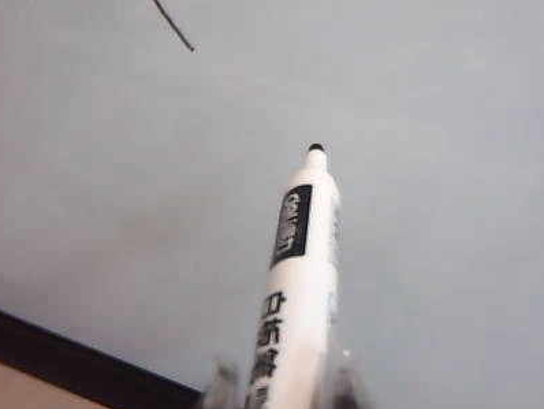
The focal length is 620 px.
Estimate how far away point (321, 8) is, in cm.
31.5
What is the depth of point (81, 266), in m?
0.406
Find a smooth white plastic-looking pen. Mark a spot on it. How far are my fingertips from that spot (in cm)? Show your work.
Where the fingertips would meet: at (281, 381), depth ≈ 9.6 cm
Smooth white plastic-looking pen: at (297, 315), depth ≈ 11.2 cm
Forward = object depth − fingertip depth = 11.2 − 9.6 = 1.6 cm
Right of the fingertips ≈ 0.1 cm
Down from the fingertips ≈ -0.5 cm
Total distance = √(forward² + right² + down²) = √(1.6² + 0.1² + (-0.5)²) = 1.7 cm
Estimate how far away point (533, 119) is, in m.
0.306
